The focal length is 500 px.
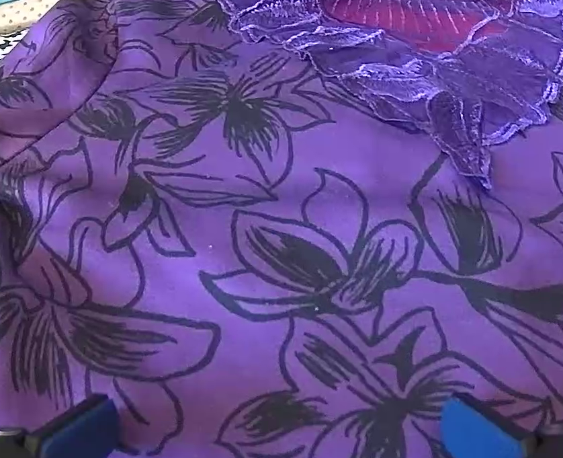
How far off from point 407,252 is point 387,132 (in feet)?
0.217

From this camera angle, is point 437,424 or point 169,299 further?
point 169,299

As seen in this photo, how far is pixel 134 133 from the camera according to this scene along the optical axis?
223mm

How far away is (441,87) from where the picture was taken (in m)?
0.252

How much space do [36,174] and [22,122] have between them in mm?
35

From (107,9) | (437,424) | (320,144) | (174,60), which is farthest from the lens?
(107,9)

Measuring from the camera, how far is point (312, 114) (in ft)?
0.758

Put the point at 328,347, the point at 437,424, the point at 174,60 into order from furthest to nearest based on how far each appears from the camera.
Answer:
the point at 174,60 → the point at 328,347 → the point at 437,424

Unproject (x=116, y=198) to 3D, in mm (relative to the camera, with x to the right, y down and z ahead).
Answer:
(-69, -14, 204)

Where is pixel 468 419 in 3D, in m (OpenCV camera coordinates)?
(0.048, 0.047, 0.115)

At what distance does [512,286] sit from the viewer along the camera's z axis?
0.579 ft

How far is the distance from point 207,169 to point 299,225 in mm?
52

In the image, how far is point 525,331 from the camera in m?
0.164

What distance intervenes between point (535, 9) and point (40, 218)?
1.144ft

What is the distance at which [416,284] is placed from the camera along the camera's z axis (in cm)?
18.0

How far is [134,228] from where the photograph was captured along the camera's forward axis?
0.193m

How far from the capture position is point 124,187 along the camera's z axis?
21.0 centimetres

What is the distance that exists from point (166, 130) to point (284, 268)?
90 mm

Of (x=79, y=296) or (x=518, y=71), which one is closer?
(x=79, y=296)

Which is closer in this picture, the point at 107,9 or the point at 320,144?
the point at 320,144

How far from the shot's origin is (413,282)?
180 mm

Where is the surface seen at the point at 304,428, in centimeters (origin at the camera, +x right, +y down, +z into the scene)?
(0.7, 6.2, 14.9)

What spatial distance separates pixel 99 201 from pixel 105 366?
7.3cm
